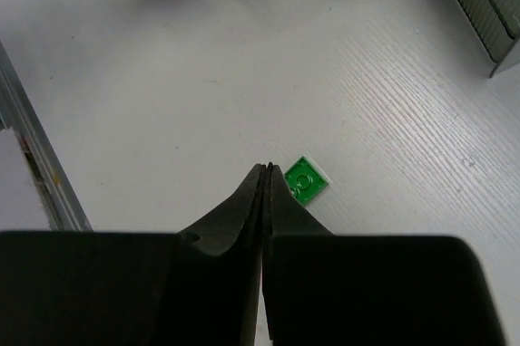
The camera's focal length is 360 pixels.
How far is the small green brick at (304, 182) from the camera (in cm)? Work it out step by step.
Real size ≈ 3.3 cm
Opposite edges: (291, 168), (316, 195)
Size in the image = sqrt((316 - 291)^2 + (195 - 168)^2) = 37 px
Distance from the camera = focal length * real size / size in the image = 360 * 3.3 / 37 = 32.1 cm
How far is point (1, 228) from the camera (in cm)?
41.7
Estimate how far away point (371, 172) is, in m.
0.303
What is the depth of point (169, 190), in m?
0.362
